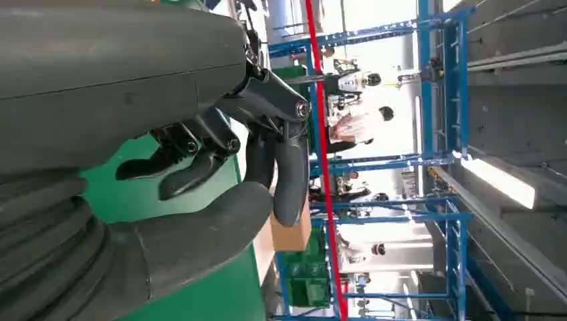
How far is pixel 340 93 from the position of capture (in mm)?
3989

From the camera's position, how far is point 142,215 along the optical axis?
43.8 centimetres

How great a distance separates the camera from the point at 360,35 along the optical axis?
2424 millimetres
